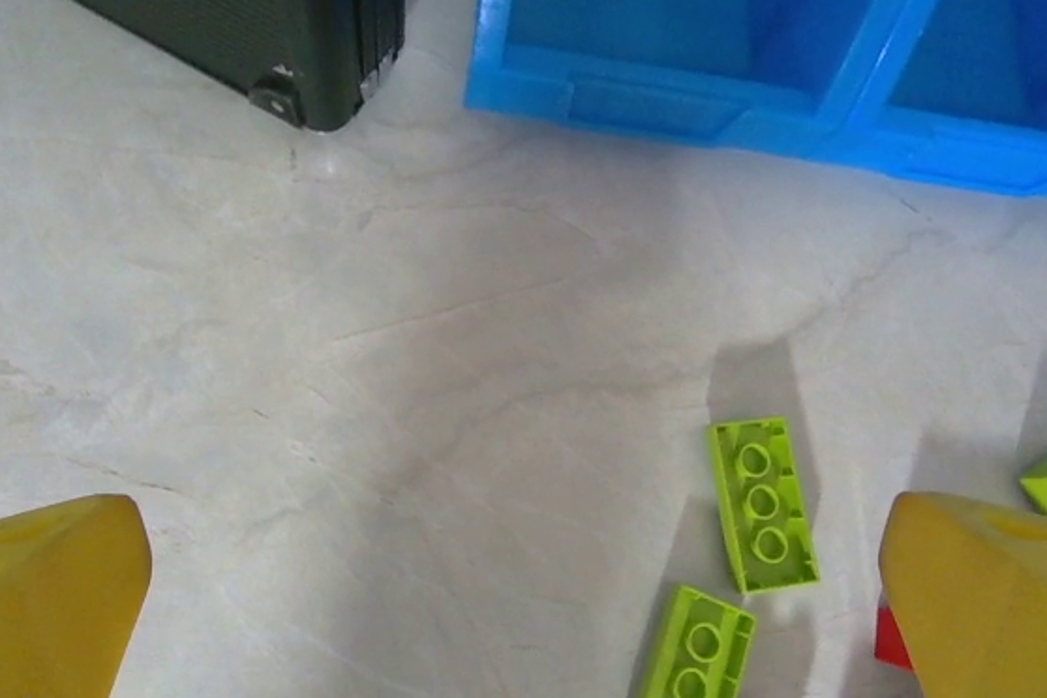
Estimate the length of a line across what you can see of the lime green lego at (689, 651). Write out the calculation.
Actual span ≈ 3.4 cm
Endpoints: (657, 643), (744, 667)
Span in the image = √((744 − 657)² + (667 − 643)²) = 90 px
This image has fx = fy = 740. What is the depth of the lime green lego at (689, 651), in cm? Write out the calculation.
Distance = focal length × actual span / span in the image = 740 × 3.4 / 90 = 28.0 cm
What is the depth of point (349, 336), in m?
0.30
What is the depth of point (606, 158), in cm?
34.0
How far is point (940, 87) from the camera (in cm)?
37.7
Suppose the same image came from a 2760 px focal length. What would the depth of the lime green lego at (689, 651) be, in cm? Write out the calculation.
Distance = focal length × actual span / span in the image = 2760 × 3.4 / 90 = 104.3 cm
